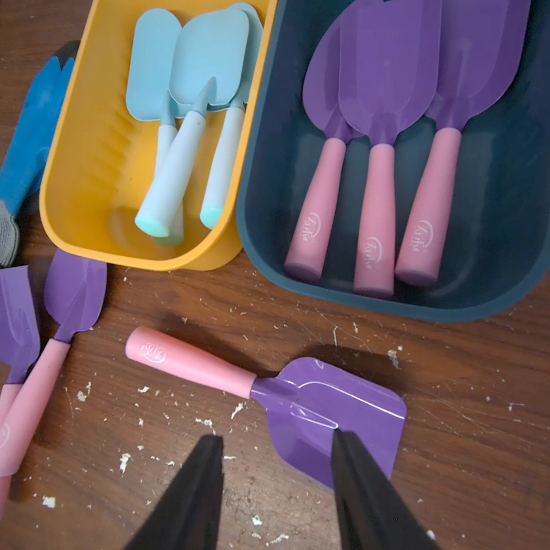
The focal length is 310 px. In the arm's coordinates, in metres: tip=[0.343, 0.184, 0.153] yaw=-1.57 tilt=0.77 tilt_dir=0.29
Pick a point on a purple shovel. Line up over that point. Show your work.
Purple shovel: pixel (315, 399)
Spot straight below the gripper: (316, 406)
Error right in the picture: about -0.001 m
Error up in the picture: about 0.004 m
Picture right, in the arm's axes = (cos(yaw), sin(yaw)) = (cos(-1.57), sin(-1.57)) = (0.001, -1.000)
Picture up, in the arm's axes = (-sin(yaw), cos(yaw)) = (1.000, 0.001)
Move = error right * picture right + error up * picture up = -0.001 * (0.001, -1.000) + 0.004 * (1.000, 0.001) = (0.004, 0.001) m
Goal = tip + move = (0.343, 0.184) + (0.004, 0.001) = (0.347, 0.185) m
Distance to move = sqrt(0.004^2 + 0.001^2) = 0.004 m
Lined up to begin with (within 0.02 m)? 0.004 < 0.02, so yes
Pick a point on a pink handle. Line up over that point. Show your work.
Pink handle: pixel (153, 348)
Spot straight below the gripper: (316, 406)
Error right in the picture: about -0.120 m
Error up in the picture: about 0.035 m
Picture right, in the arm's axes = (cos(yaw), sin(yaw)) = (cos(-1.57), sin(-1.57)) = (0.001, -1.000)
Picture up, in the arm's axes = (-sin(yaw), cos(yaw)) = (1.000, 0.001)
Move = error right * picture right + error up * picture up = -0.120 * (0.001, -1.000) + 0.035 * (1.000, 0.001) = (0.035, 0.120) m
Goal = tip + move = (0.343, 0.184) + (0.035, 0.120) = (0.378, 0.304) m
Distance to move = sqrt(0.035^2 + 0.120^2) = 0.125 m
Lined up to begin with (within 0.02 m)? 0.125 >= 0.02, so no
